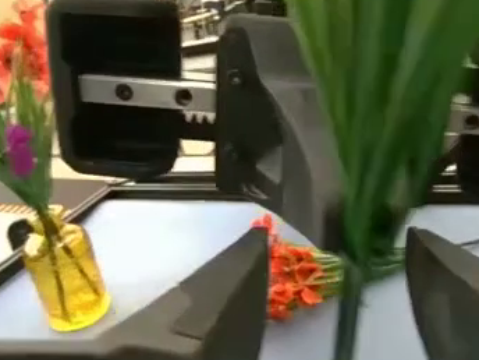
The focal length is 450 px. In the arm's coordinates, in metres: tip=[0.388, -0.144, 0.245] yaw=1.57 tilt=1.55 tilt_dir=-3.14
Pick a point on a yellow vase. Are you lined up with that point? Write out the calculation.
Yellow vase: pixel (57, 254)
Spot straight below the gripper: (339, 246)
Gap right in the picture ≈ -0.265 m
Gap up in the picture ≈ 0.293 m
Picture right, in the arm's axes = (cos(yaw), sin(yaw)) = (cos(1.57), sin(1.57)) = (0.001, 1.000)
Picture up, in the arm's axes = (-sin(yaw), cos(yaw)) = (-1.000, 0.001)
Move = gap right * picture right + gap up * picture up = -0.265 * (0.001, 1.000) + 0.293 * (-1.000, 0.001) = (-0.293, -0.265) m
Goal = tip + move = (0.388, -0.144) + (-0.293, -0.265) = (0.095, -0.409) m
Distance to move = sqrt((-0.293)^2 + (-0.265)^2) = 0.395 m
Lined up (within 0.02 m)? 0.395 >= 0.02, so no
